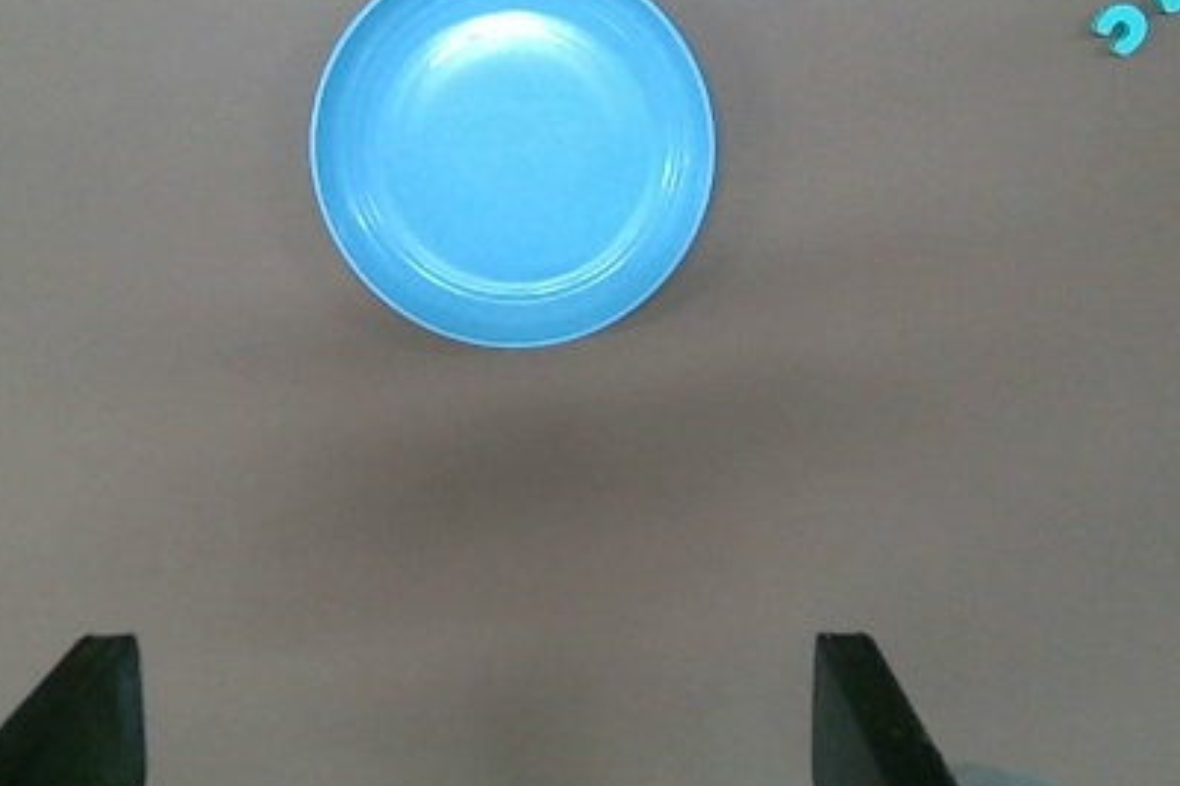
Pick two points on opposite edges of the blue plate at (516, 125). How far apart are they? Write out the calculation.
True size ≈ 19.6 cm
Edges: (313, 147), (713, 147)
Apparent size = 713 − 313 = 400 px
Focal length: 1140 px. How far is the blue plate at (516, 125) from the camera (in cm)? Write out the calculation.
Distance from the camera = focal length × true size ÷ apparent size = 1140 × 19.6 ÷ 400 = 55.9 cm
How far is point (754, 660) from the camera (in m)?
0.63
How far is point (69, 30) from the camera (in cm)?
56.9
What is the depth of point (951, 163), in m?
0.58
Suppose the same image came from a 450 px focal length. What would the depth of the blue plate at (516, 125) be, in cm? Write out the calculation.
Distance from the camera = focal length × true size ÷ apparent size = 450 × 19.6 ÷ 400 = 22.1 cm
